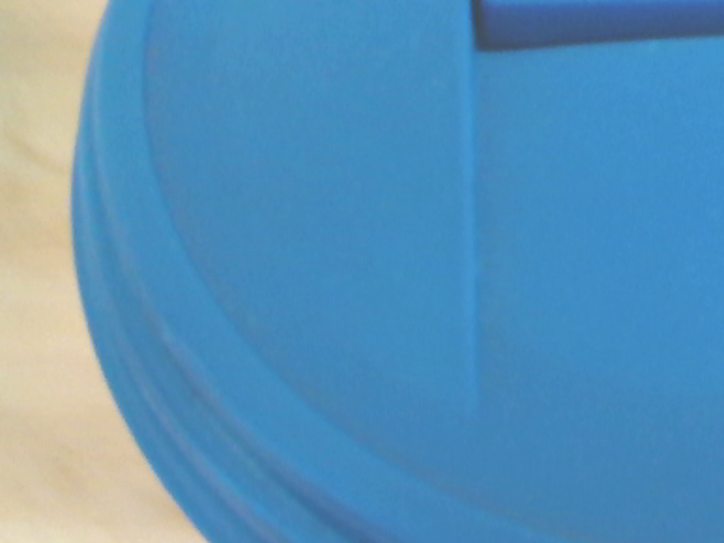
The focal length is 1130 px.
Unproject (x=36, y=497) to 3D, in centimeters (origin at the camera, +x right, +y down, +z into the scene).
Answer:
(-11.3, 7.9, 40.7)

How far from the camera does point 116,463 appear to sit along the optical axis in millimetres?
414

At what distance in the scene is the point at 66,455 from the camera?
0.416 metres

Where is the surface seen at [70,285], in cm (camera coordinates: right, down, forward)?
(-11.3, 0.6, 45.5)

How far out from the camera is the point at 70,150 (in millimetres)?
491

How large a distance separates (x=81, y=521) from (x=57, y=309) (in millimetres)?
88

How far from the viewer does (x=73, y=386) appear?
0.431 meters

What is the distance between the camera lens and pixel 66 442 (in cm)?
41.8

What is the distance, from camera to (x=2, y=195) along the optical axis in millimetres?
478

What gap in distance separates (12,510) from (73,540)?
2.5cm

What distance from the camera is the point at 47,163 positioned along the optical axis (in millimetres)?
487

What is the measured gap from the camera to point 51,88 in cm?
50.9
